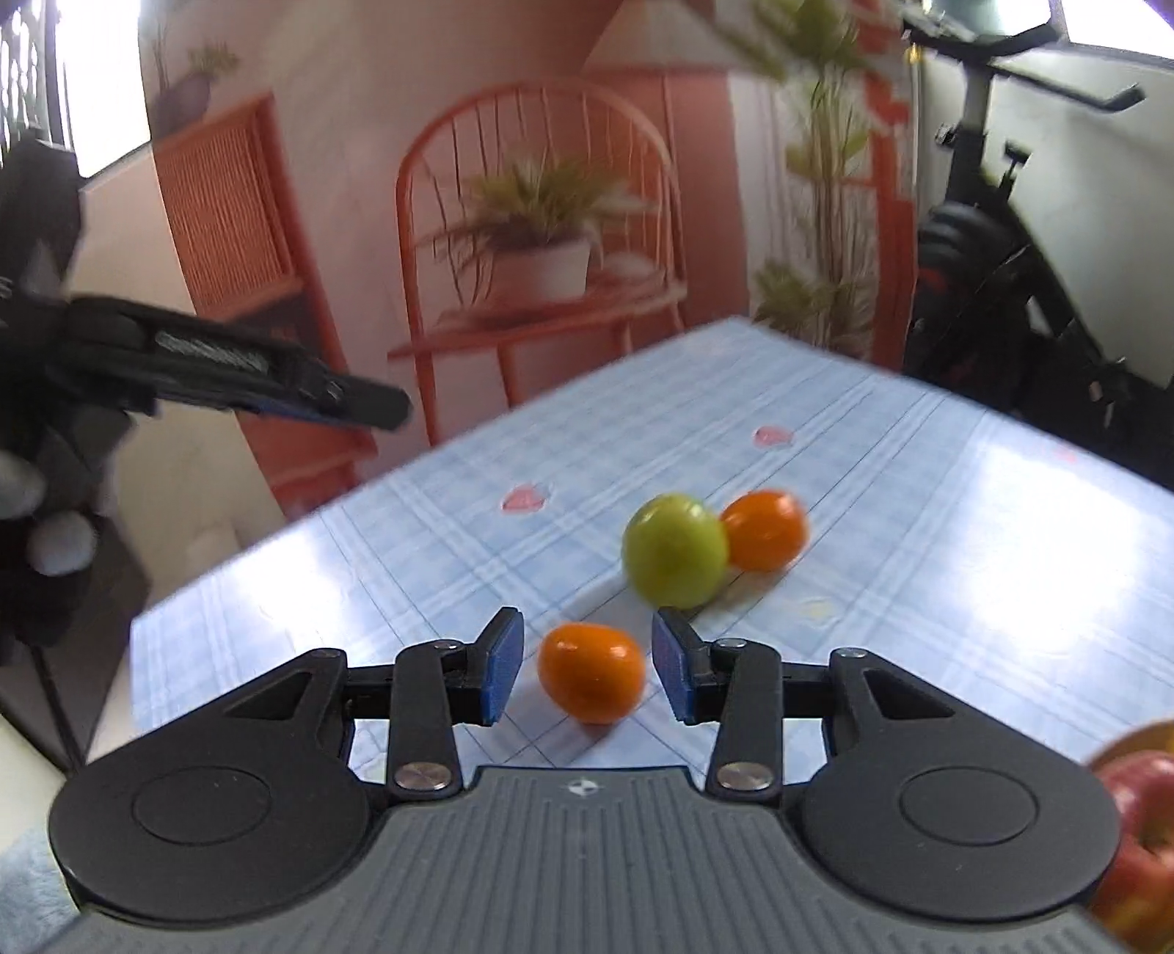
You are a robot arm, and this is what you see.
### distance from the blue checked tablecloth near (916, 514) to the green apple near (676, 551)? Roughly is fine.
about 6 inches

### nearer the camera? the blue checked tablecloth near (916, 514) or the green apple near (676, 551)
the green apple

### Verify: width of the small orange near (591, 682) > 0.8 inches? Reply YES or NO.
YES

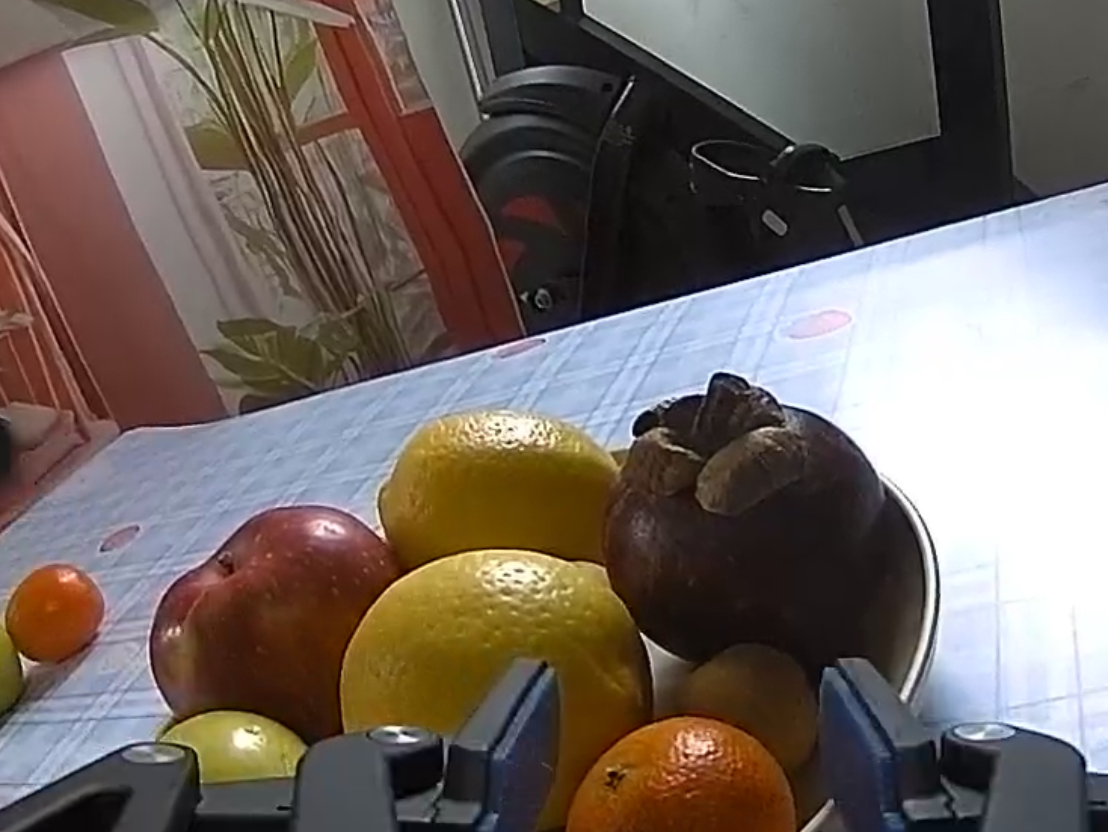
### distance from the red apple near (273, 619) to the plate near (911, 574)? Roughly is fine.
about 5 inches

